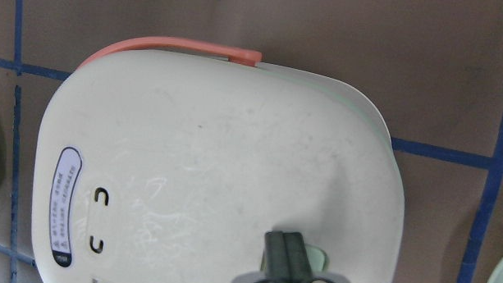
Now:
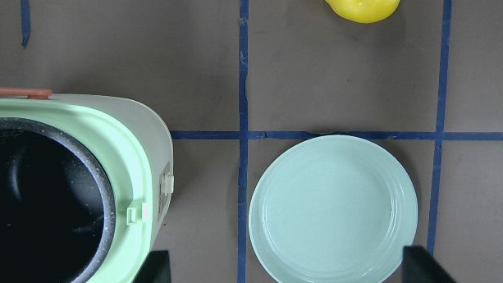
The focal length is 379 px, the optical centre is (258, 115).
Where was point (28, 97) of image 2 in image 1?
[229, 59]
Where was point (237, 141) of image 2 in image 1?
[484, 172]
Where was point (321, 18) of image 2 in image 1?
out of view
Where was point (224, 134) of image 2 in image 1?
[465, 158]
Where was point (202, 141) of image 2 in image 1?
[427, 160]
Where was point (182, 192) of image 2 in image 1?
hidden
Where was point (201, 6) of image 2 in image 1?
out of view
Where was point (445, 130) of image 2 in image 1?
out of view
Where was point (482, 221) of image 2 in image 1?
out of view
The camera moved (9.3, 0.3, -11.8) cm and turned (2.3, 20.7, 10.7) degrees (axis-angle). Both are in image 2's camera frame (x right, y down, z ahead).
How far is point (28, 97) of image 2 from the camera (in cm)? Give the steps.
In image 1: (229, 59)
Lens distortion: small
With the camera's turn undone = (229, 59) rotated by (-2.3, -20.7, -10.7) degrees = (72, 90)
Parallax in x = 72 - 28 = 44 px
Pixels from centre = 72 - 258 = -186 px
Depth = (focal length * move right - pixels from centre * move ahead) / parallax = (379 * 9.3 - (-186) * (-11.8)) / 44 = (3524.7 - 2194.8) / 44 = 1329.9 / 44 = 30.2 cm
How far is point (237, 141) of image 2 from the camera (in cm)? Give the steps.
In image 1: (484, 172)
Lens distortion: small
With the camera's turn undone = (484, 172) rotated by (-2.3, -20.7, -10.7) degrees = (334, 153)
Parallax in x = 334 - 237 = 97 px
Pixels from centre = 334 - 258 = 76 px
Depth = (focal length * move right - pixels from centre * move ahead) / parallax = (379 * 9.3 - 76 * (-11.8)) / 97 = (3524.7 - (-896.8)) / 97 = 4421.5 / 97 = 45.6 cm
